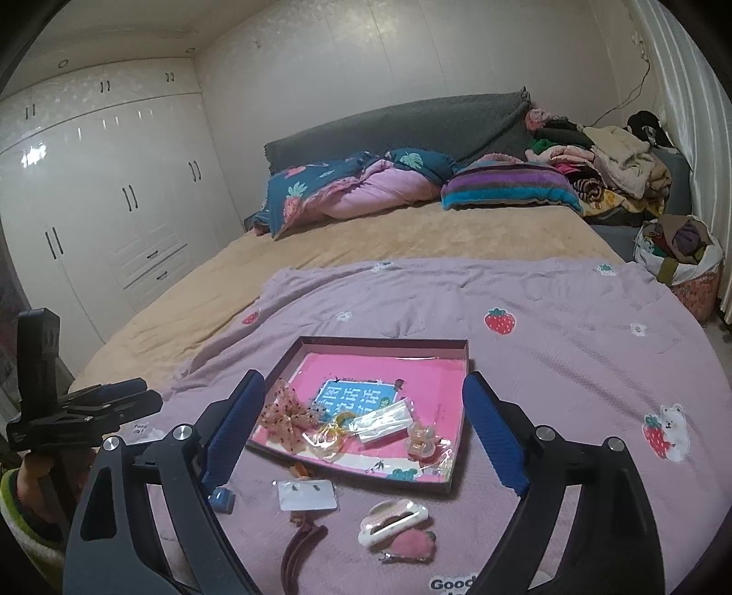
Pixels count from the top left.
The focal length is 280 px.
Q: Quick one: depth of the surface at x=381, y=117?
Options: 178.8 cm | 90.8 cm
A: 178.8 cm
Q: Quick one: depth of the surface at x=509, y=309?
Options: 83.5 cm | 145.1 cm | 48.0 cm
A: 48.0 cm
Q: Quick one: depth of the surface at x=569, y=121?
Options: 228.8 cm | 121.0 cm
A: 121.0 cm
